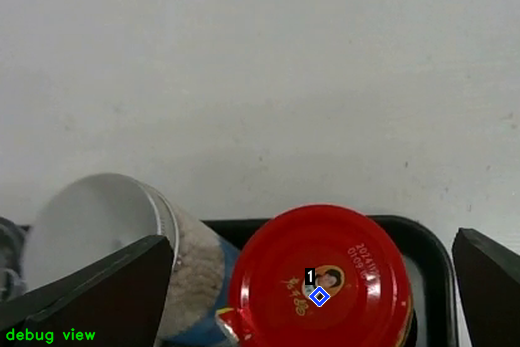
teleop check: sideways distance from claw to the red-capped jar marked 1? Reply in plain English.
Best guess: 0.002 m right.
